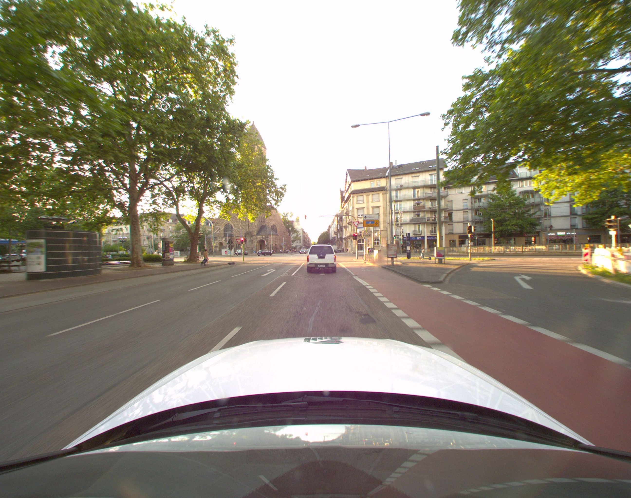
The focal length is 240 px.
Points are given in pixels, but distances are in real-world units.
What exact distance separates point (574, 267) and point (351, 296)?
17.3 meters

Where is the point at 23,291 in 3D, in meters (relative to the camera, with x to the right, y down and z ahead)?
(-12.91, 1.89, 10.27)

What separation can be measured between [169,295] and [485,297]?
10.3 metres

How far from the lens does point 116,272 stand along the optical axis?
17.6 m

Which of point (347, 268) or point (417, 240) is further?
point (417, 240)

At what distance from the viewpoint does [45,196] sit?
59.0 feet

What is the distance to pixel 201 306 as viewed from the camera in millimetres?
6459

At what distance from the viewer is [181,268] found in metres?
20.8

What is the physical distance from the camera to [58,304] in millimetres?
8044

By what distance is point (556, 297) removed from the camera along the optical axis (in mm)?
6905

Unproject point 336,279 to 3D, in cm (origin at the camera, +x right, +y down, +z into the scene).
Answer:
(80, 153, 1139)

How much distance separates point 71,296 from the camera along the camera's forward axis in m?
9.45

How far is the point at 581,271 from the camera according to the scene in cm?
1351

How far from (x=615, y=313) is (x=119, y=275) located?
74.7 ft

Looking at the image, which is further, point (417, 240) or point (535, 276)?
point (417, 240)

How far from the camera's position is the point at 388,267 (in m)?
15.2

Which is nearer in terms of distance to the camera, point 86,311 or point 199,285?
point 86,311

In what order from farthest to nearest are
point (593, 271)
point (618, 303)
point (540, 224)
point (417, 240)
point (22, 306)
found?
point (417, 240) > point (540, 224) > point (593, 271) > point (22, 306) > point (618, 303)

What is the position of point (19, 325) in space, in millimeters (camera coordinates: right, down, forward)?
(-6754, 1741, 5310)

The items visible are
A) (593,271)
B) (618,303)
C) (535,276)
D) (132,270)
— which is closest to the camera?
(618,303)

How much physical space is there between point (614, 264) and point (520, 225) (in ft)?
128

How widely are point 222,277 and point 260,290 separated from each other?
19.9ft

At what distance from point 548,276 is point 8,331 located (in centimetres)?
1859
